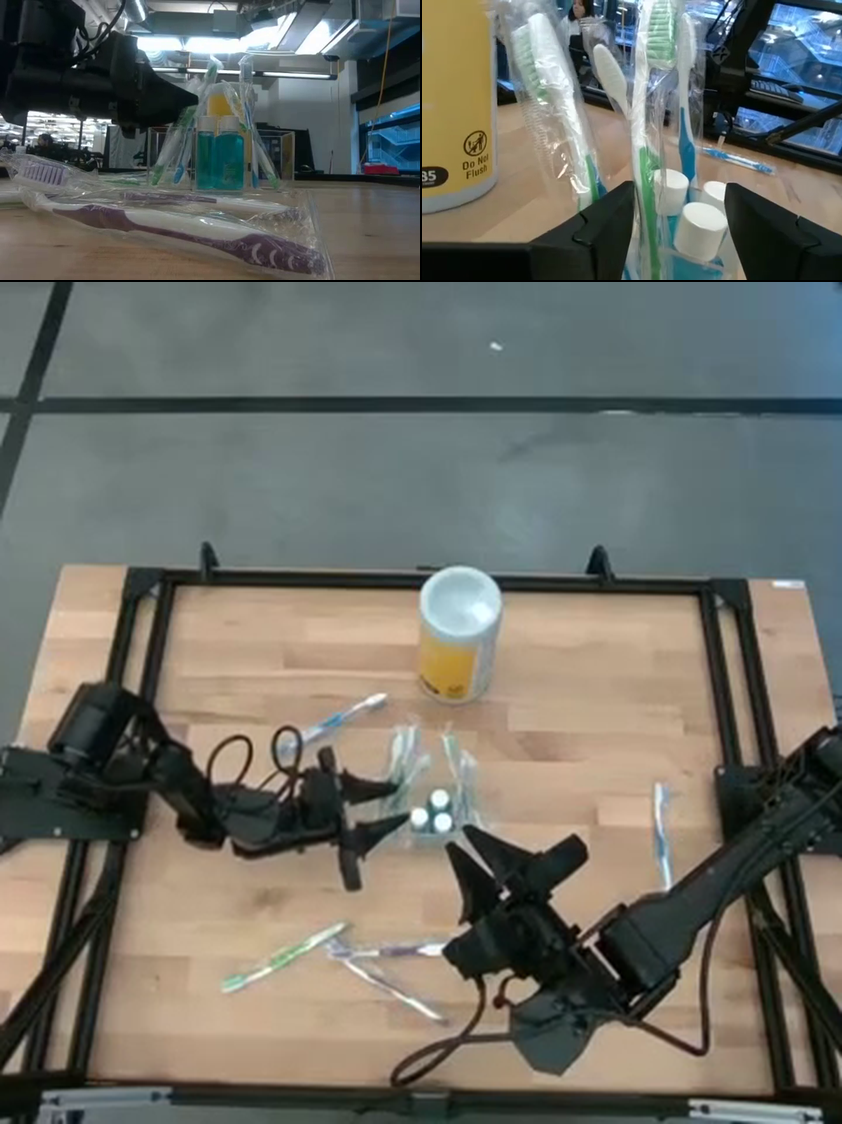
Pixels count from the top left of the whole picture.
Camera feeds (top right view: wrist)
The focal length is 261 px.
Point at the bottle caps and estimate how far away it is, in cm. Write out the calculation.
Pixel: (699, 225)
Edge pixels: (690, 259), (709, 205)
Span in pixels = sqrt((709 - 690)**2 + (259 - 205)**2) = 57 px
Physical span ~ 2.8 cm
Depth = focal length * physical span / span in pixels = 261 * 2.8 / 57 = 12.8 cm
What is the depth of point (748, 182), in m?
0.399
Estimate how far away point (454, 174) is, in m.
0.217
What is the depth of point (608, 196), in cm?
8.9
